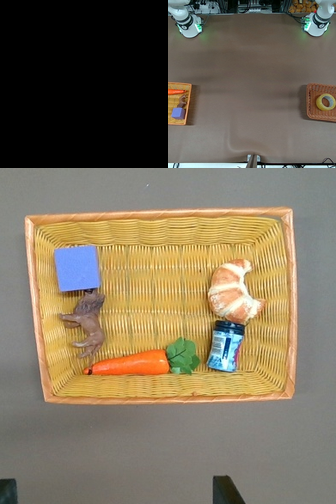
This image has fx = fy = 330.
[INFO] the yellow basket @ x=162, y=389 forward offset from the jaw tips along the tool axis: 36.5 centimetres
[INFO] left or right from the fingertips to the yellow basket @ x=162, y=389: right
